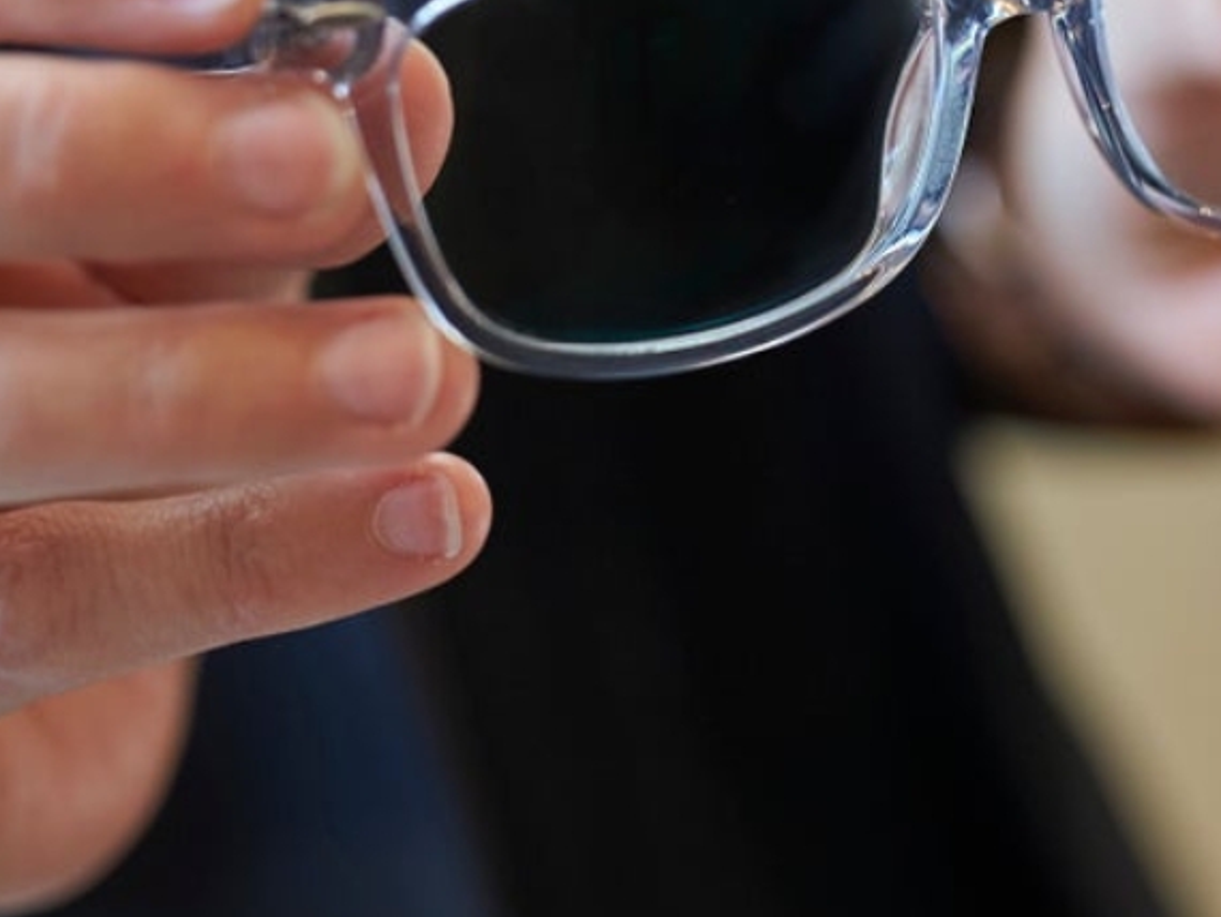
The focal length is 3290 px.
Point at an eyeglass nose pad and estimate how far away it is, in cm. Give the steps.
Position in the image: (907, 131)
Edge pixels: (887, 223), (926, 35)
Apparent size = √((926 − 887)² + (223 − 35)²) = 192 px
True size ≈ 1.8 cm
Distance = focal length × true size / apparent size = 3290 × 1.8 / 192 = 30.8 cm
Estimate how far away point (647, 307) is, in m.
0.306
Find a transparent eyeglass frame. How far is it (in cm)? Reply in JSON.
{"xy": [952, 50], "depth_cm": 30.3}
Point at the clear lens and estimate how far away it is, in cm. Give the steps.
Position in the image: (673, 133)
Edge pixels: (420, 228), (926, 31)
Apparent size = √((926 − 420)² + (228 − 31)²) = 543 px
True size ≈ 5.1 cm
Distance = focal length × true size / apparent size = 3290 × 5.1 / 543 = 30.9 cm
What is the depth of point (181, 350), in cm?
25.7
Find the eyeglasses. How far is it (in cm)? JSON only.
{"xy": [864, 50], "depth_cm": 31.4}
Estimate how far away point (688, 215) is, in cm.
31.5
